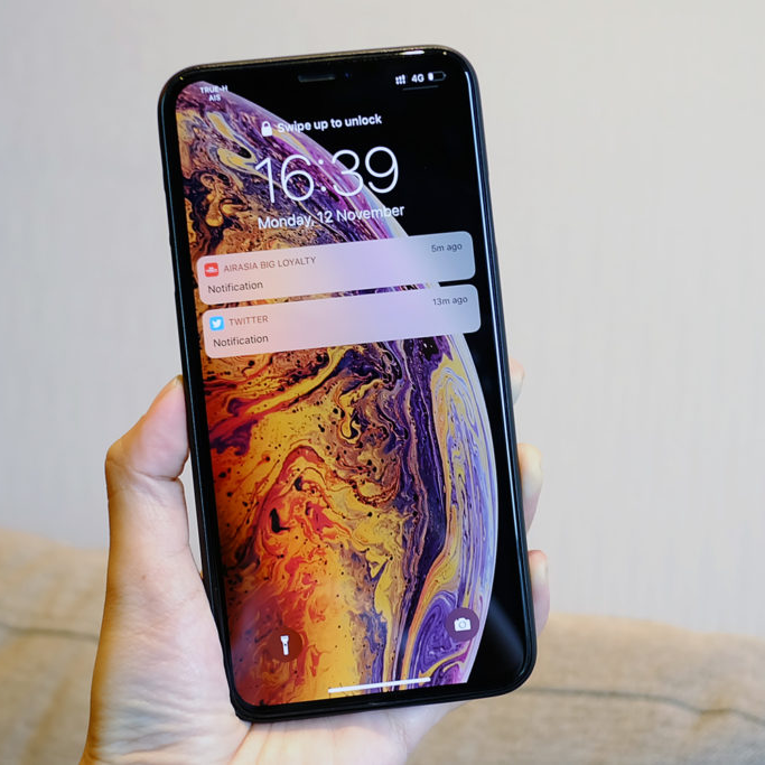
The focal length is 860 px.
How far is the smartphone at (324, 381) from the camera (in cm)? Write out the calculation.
Edges: (315, 54), (378, 708)
True size parallel to the image plane: about 15.8 cm
Apparent size = sqrt((378 - 315)^2 + (708 - 54)^2) = 657 px
Distance = focal length * true size / apparent size = 860 * 15.8 / 657 = 20.7 cm
